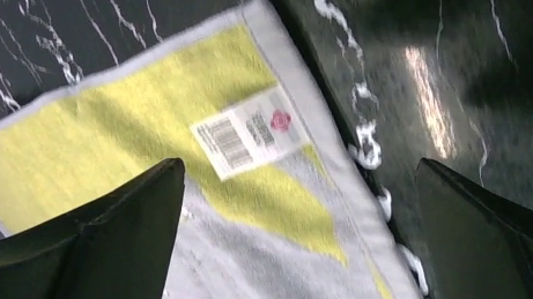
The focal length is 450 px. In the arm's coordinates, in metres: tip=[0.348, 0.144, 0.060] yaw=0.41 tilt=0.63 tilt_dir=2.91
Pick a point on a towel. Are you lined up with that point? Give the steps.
Towel: at (290, 278)
Spot straight below the gripper: (359, 105)
Gap right in the picture: about -0.039 m
Gap up in the picture: about -0.130 m
Picture right, in the arm's axes = (cos(yaw), sin(yaw)) = (cos(0.41), sin(0.41)) = (0.917, 0.399)
Picture up, in the arm's axes = (-sin(yaw), cos(yaw)) = (-0.399, 0.917)
Move = gap right * picture right + gap up * picture up = -0.039 * (0.917, 0.399) + (-0.130) * (-0.399, 0.917) = (0.016, -0.135) m
Goal = tip + move = (0.348, 0.144) + (0.016, -0.135) = (0.364, 0.009) m
Length of the move = sqrt(0.016^2 + (-0.135)^2) = 0.136 m
Lined up (within 0.02 m)? 0.136 >= 0.02, so no
